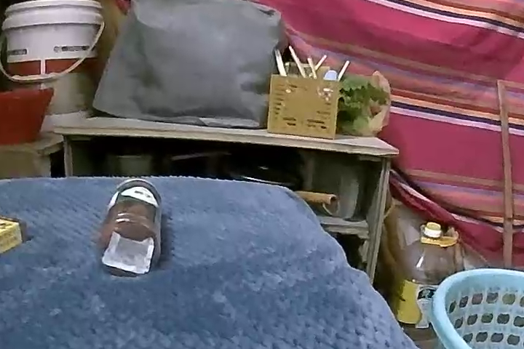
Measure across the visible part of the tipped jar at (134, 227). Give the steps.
True span ≈ 5.4 cm
Opposite edges: (102, 227), (160, 227)
Span in the image = 160 − 102 = 58 px
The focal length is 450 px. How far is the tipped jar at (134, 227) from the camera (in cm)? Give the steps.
Depth = focal length × true span ÷ span in the image = 450 × 5.4 ÷ 58 = 41.9 cm
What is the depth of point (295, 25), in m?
1.215
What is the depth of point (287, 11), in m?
1.200
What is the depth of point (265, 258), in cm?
43.0
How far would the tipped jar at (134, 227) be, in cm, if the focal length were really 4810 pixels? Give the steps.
Depth = focal length × true span ÷ span in the image = 4810 × 5.4 ÷ 58 = 447.8 cm
